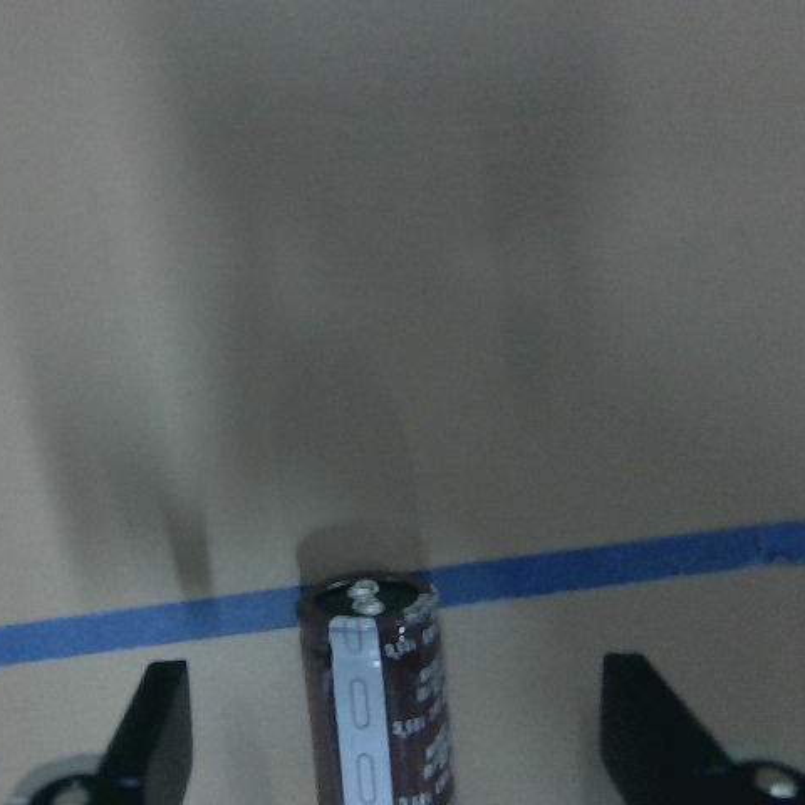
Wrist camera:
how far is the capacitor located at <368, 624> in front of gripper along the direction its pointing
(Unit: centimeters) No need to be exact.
1

